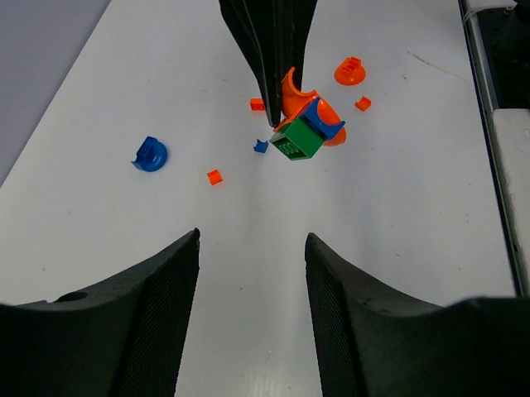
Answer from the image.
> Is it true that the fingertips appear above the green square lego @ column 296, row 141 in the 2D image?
No.
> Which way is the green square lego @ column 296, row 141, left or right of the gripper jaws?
I'd say right.
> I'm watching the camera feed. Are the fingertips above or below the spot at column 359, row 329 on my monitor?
The fingertips appear above the spot at column 359, row 329 in the image.
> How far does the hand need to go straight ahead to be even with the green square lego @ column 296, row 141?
Estimated 29 mm.
